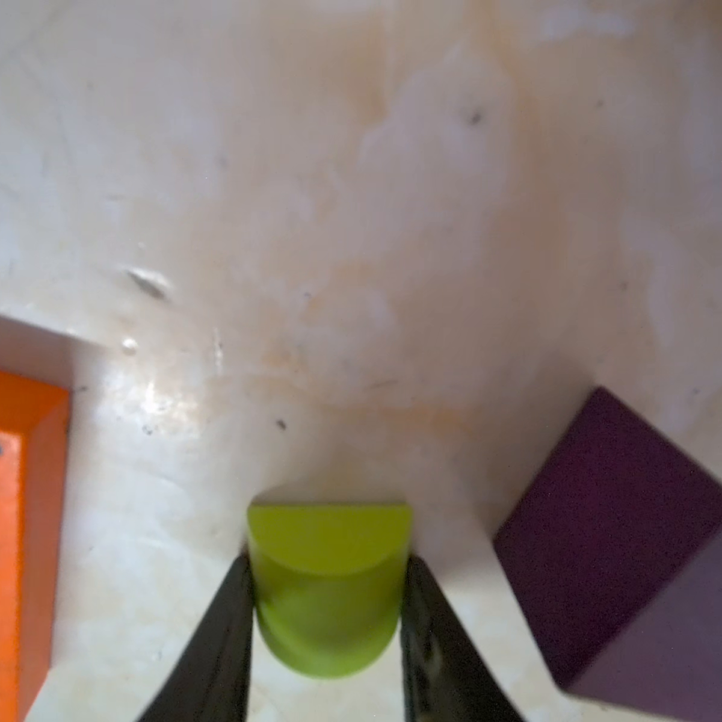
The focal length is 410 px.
Pushing it away from the image centre, which direction does the purple triangle go: left or right?
right
Would nudging the purple triangle leftward in the camera's view give it more room from the lime-green stub?
no
